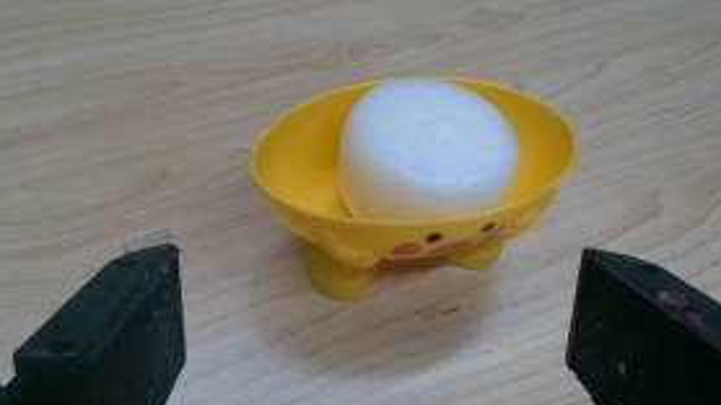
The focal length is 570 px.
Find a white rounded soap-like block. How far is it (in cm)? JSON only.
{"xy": [429, 151], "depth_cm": 19.5}
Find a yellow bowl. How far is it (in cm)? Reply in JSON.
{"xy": [296, 151], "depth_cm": 22.0}
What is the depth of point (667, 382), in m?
0.07
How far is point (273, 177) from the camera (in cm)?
20.9
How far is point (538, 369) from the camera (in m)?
0.22
